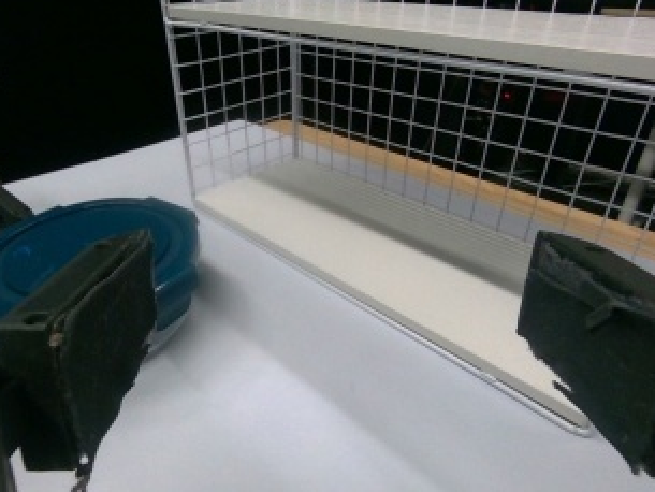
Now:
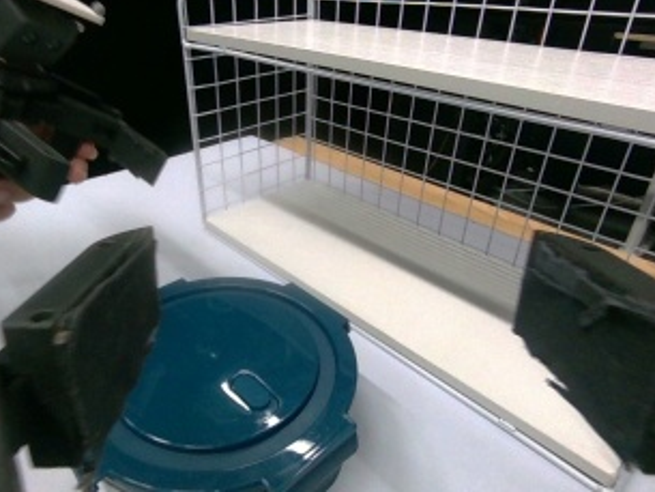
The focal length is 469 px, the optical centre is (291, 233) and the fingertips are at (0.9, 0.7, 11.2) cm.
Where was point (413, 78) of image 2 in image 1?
[395, 39]
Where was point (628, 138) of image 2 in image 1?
[607, 84]
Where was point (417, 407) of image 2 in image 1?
[403, 366]
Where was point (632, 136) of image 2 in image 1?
[610, 81]
